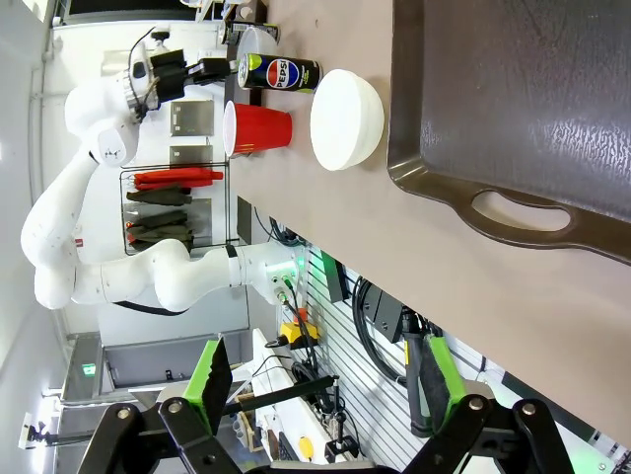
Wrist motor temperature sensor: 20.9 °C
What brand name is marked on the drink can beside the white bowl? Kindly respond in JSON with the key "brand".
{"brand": "Pepsi"}
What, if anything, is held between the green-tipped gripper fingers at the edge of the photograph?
The green-tipped gripper fingers are not holding anything.
What distance separates the spot at 25,152 from the camera? Use a full sentence.
Seen from the camera, the spot at 25,152 lies at a depth of 254 cm.
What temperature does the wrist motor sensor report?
The wrist motor sensor reports a temperature of 20.9 °C.
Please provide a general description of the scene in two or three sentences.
The photograph, which appears turned on its side, shows a tan work surface bearing a large brown tray, a white bowl, a red cup and a drink can. A white robotic arm stands beyond the surface, with cables nearby and garments hanging on a rack in the background.
Quick check: how far is the slim dark drink can at 280,71 from the spot at 98,200? Use a full sentence.
A straight line from the slim dark drink can at 280,71 to the spot at 98,200 would be 382 cm long.
